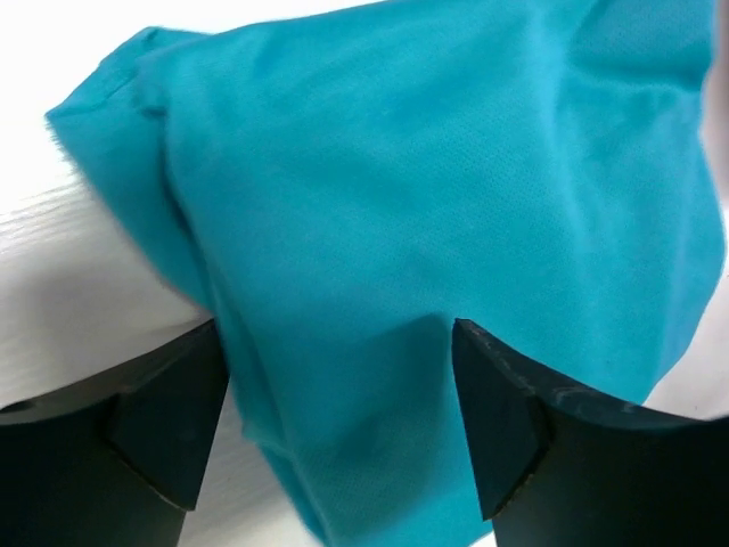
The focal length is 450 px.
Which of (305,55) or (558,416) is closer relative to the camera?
(558,416)

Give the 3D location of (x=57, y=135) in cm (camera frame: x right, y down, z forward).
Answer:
(-7.7, -3.7, 11.4)

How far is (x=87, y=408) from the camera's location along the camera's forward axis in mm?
74

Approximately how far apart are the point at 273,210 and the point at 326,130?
28 millimetres

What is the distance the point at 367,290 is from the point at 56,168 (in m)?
0.10

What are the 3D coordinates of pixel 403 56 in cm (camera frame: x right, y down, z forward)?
(1.5, -6.9, 13.8)

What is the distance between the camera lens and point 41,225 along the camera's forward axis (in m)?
0.12

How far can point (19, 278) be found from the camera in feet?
0.40

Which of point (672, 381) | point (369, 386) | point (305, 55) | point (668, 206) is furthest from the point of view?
point (672, 381)

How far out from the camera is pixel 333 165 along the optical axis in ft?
0.43

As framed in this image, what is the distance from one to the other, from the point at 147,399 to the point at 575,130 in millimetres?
168

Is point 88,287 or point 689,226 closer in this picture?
point 88,287

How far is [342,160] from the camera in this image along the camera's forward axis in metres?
0.13

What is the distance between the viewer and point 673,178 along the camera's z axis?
0.601 ft

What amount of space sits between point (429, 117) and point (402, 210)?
31mm

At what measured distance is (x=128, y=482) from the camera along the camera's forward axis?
84 mm

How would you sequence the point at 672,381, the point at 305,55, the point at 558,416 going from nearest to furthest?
the point at 558,416 → the point at 305,55 → the point at 672,381

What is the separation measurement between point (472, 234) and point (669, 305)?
10.8 centimetres

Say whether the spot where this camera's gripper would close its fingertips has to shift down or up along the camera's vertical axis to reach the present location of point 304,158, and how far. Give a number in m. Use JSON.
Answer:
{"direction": "up", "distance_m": 0.051}

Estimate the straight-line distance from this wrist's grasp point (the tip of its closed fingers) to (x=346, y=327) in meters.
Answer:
0.009

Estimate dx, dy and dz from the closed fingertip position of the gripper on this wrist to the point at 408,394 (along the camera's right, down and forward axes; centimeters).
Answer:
(2.3, 2.4, 0.5)

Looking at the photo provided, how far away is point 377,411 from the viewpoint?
5.94 inches

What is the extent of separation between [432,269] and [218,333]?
72 mm

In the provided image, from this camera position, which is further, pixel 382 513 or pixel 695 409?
pixel 695 409

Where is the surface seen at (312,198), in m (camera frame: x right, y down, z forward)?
(-0.013, -0.023, 0.132)

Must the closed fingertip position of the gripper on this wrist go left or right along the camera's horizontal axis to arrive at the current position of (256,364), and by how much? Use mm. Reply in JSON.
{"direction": "left", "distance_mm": 25}

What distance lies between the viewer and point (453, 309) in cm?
15.6
